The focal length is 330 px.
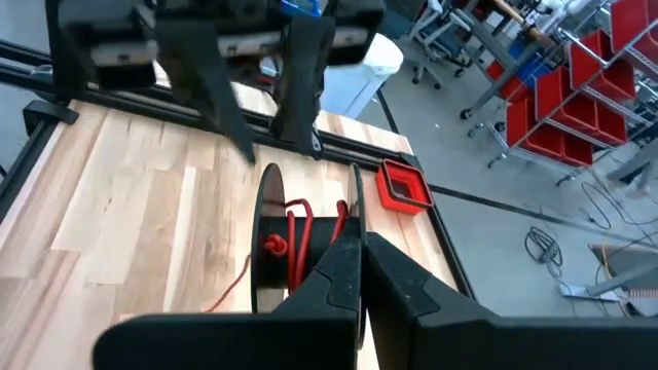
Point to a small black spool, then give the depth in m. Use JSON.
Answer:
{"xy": [269, 231], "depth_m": 0.119}

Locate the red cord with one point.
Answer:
[292, 247]

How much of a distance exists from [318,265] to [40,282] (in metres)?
0.44

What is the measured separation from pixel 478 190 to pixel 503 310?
1039 mm

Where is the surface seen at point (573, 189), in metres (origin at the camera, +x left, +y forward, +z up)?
(-2.685, 3.648, -0.032)

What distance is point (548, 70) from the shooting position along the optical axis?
9.638 feet

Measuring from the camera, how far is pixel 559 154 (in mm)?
3071

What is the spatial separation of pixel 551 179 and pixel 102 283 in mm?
4142

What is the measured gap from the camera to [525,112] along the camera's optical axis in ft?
9.60

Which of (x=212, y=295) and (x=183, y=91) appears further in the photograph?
(x=212, y=295)

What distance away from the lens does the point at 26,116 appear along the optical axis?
0.48 metres

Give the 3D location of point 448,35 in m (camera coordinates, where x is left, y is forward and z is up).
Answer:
(-1.224, 3.428, 1.570)

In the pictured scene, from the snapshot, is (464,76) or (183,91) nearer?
(183,91)

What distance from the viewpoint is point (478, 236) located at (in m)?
2.26

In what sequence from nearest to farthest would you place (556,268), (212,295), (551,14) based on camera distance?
(212,295) → (556,268) → (551,14)

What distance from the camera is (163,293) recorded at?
16.49 inches

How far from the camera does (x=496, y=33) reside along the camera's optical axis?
3.44m

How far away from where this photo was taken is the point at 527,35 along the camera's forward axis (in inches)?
122.71

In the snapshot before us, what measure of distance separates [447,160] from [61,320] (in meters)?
2.72
